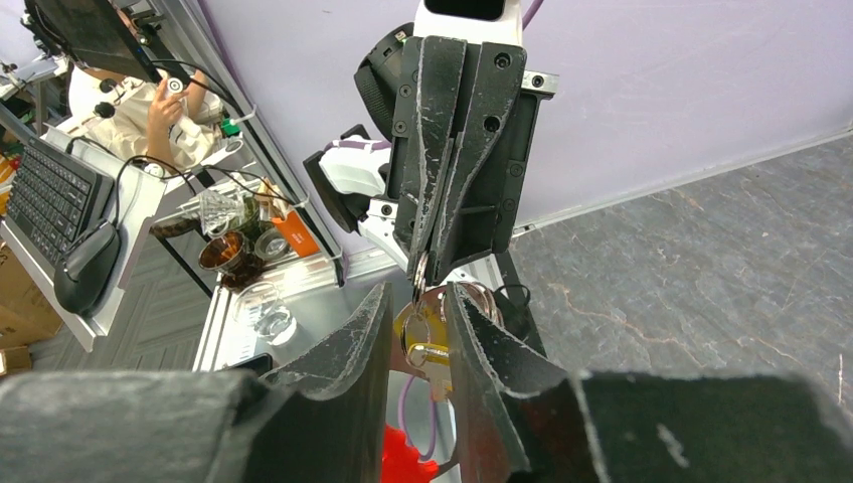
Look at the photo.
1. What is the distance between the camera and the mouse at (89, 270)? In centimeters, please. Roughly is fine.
45 cm
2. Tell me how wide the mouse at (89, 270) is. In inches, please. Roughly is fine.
2 in
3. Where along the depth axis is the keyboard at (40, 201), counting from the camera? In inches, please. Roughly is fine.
23 in
